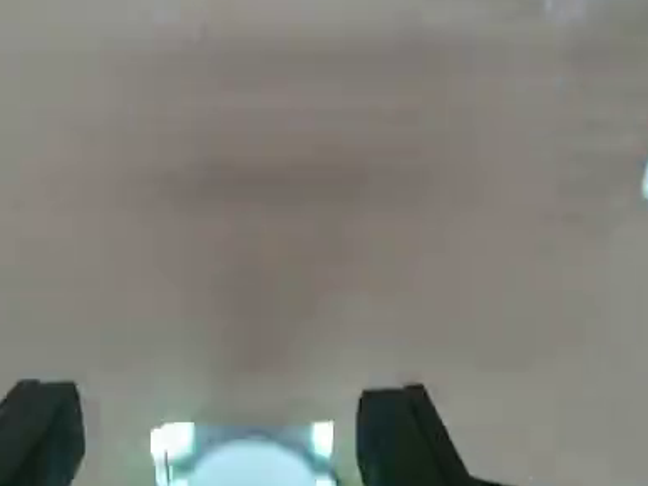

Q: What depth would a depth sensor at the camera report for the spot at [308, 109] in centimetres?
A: 55.0 cm
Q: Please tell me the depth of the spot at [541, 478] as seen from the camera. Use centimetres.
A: 77.1 cm
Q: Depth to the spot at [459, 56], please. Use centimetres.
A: 53.9 cm
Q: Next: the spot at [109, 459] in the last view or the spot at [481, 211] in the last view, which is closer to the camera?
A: The spot at [481, 211] in the last view
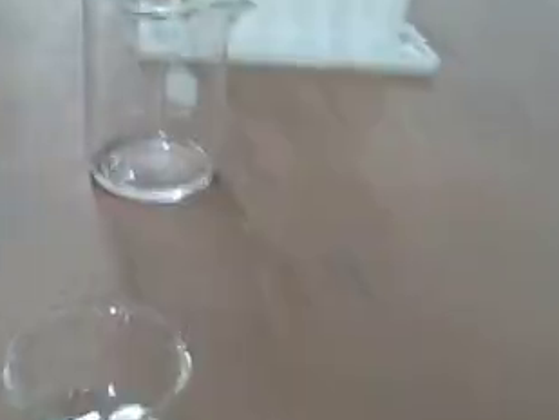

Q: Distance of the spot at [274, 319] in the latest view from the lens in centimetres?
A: 29.1 cm
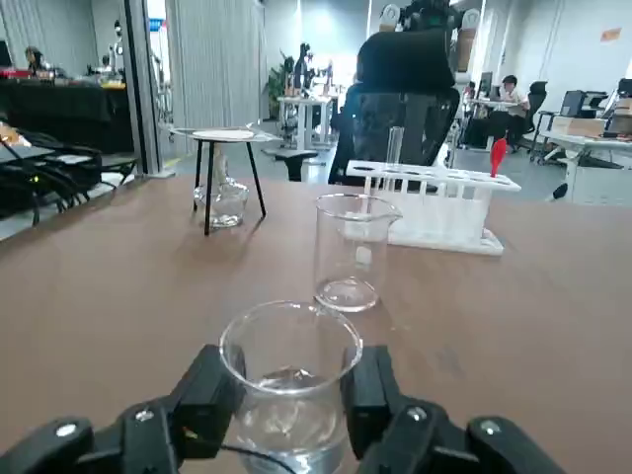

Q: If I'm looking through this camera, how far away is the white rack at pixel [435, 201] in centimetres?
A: 51.8 cm
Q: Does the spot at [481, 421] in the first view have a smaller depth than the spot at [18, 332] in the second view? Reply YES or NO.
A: NO
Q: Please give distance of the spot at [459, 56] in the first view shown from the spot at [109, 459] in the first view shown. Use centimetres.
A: 55.6 cm
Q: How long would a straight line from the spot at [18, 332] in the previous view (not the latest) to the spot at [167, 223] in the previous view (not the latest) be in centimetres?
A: 9.9 cm
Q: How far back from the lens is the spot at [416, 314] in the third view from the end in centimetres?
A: 65.6 cm
